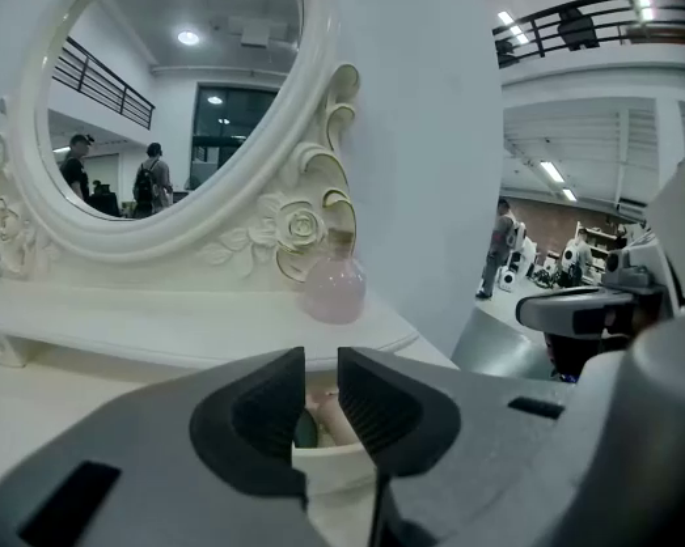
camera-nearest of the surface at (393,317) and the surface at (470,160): The surface at (393,317).
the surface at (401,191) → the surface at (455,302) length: 14.8 in.
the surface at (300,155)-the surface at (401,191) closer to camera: The surface at (300,155).
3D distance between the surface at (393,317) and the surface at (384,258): 5.6 in.
